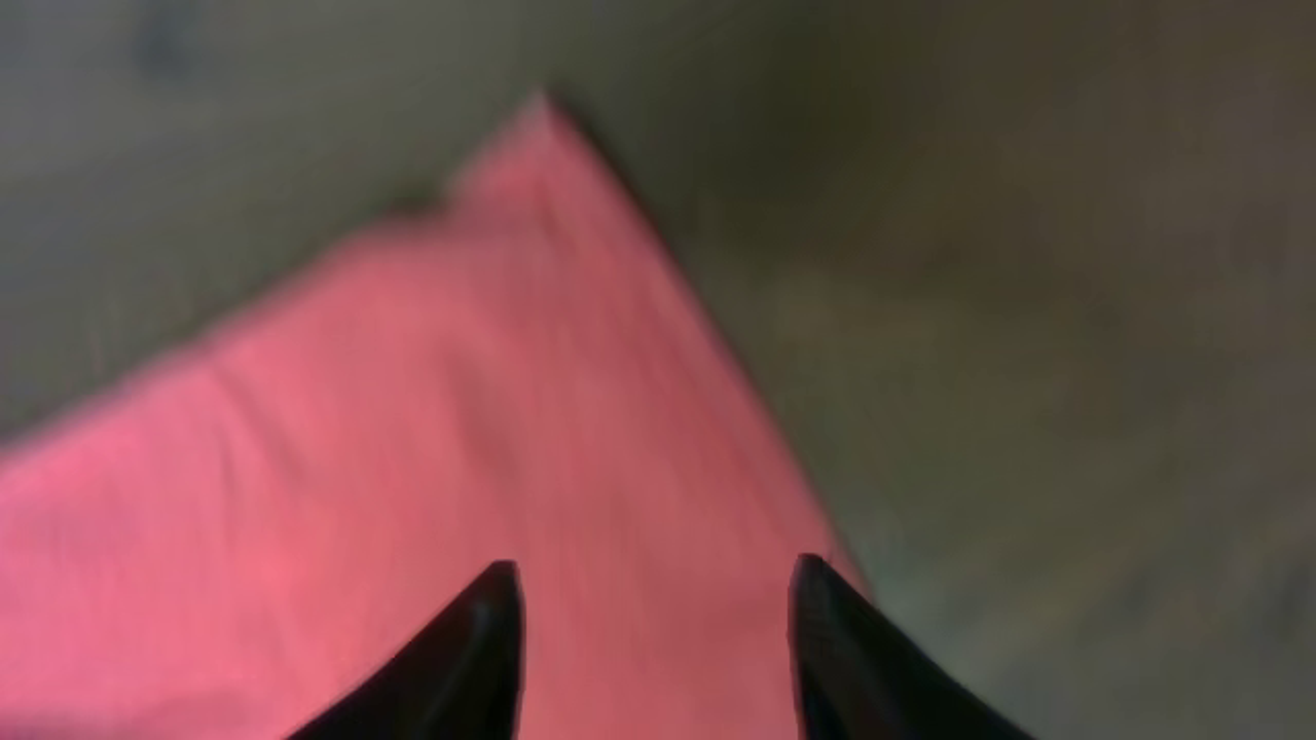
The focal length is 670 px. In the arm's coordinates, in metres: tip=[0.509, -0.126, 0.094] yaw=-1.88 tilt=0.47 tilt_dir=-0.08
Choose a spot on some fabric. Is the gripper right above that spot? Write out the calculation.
Fabric: pixel (473, 403)
Going straight down, the gripper lands at: (692, 496)
Error right in the picture ≈ -0.067 m
Error up in the picture ≈ 0.027 m
Picture right, in the arm's axes = (cos(yaw), sin(yaw)) = (cos(-1.88), sin(-1.88)) = (-0.304, -0.953)
Picture up, in the arm's axes = (-sin(yaw), cos(yaw)) = (0.953, -0.304)
Move = error right × picture right + error up × picture up = -0.067 × (-0.304, -0.953) + 0.027 × (0.953, -0.304) = (0.046, 0.056) m
Goal = tip + move = (0.509, -0.126) + (0.046, 0.056) = (0.555, -0.070) m
Length of the move = √(0.046² + 0.056²) = 0.072 m
Lined up (within 0.02 m)? 0.072 ≥ 0.02, so no
